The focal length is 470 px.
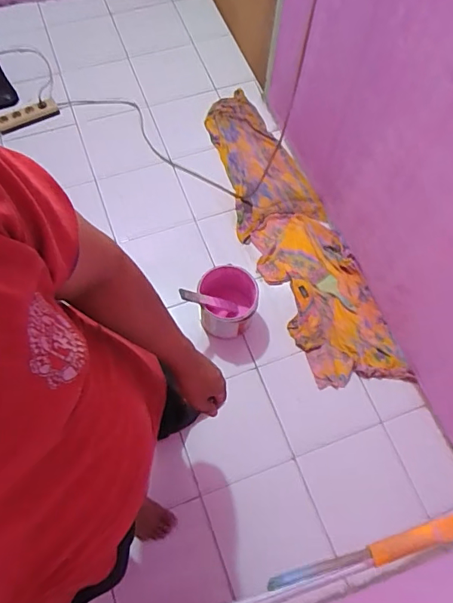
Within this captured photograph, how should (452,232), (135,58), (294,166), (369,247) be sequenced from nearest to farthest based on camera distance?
1. (452,232)
2. (369,247)
3. (294,166)
4. (135,58)

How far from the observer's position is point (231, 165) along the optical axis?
1717 mm

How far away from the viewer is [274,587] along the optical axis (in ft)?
2.027

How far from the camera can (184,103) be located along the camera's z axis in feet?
6.144

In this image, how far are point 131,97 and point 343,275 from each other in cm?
111.1

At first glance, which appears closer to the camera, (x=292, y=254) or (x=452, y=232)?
(x=452, y=232)

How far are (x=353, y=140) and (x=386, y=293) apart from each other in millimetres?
478

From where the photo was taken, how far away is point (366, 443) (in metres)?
1.376

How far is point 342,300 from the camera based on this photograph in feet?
5.042

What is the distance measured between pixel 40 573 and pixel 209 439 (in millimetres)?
1034

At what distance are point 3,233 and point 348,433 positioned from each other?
1.307 meters

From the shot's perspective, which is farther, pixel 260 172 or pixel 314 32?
pixel 260 172

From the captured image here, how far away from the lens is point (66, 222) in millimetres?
367

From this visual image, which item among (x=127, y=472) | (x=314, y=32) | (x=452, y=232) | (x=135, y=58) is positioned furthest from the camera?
(x=135, y=58)

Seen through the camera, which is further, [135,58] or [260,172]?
[135,58]

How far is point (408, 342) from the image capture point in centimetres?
140.2

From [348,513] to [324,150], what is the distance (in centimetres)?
111.0

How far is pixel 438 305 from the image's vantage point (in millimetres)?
1294

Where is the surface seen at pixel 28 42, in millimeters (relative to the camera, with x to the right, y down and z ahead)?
(-809, -1060, 1905)

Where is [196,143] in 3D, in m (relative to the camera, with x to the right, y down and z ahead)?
(-0.112, -0.601, 1.774)

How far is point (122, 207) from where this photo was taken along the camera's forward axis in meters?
1.703

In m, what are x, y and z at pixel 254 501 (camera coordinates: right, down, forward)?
(0.078, 0.563, 1.310)

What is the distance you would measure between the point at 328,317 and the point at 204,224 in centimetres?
54.7
